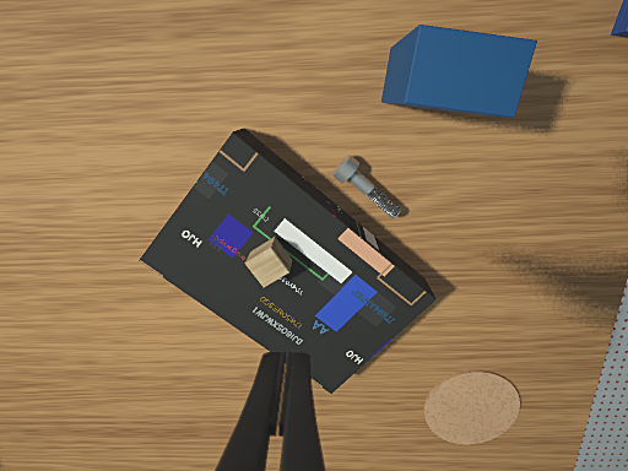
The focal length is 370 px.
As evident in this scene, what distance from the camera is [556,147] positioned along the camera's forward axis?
12.31 inches

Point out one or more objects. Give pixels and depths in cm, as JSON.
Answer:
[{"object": "coaster", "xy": [471, 406], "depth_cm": 40.6}, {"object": "box", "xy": [325, 250], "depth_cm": 30.5}, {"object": "bolt", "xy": [364, 185], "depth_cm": 31.1}, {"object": "cube", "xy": [269, 261], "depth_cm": 28.3}]

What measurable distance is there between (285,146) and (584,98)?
248 mm

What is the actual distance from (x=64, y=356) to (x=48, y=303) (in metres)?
0.07

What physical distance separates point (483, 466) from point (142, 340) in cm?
42.4

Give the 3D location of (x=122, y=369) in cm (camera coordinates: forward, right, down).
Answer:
(40.8, -21.3, 14.9)

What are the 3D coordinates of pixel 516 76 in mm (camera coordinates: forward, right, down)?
(207, 114, -89)

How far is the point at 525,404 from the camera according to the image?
1.339 ft

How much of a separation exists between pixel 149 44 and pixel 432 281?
1.060ft

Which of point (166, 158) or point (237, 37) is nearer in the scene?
point (237, 37)

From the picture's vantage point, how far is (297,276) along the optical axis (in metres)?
0.31

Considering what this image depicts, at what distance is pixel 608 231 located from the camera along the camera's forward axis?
337 mm

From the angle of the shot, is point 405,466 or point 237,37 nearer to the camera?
point 237,37

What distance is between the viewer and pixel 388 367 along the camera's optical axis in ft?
1.30

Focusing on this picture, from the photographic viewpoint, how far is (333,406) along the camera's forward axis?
0.42 metres

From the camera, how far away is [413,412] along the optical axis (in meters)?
0.42

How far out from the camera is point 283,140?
1.040 feet

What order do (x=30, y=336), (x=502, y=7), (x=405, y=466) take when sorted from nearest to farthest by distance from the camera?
(x=502, y=7)
(x=30, y=336)
(x=405, y=466)
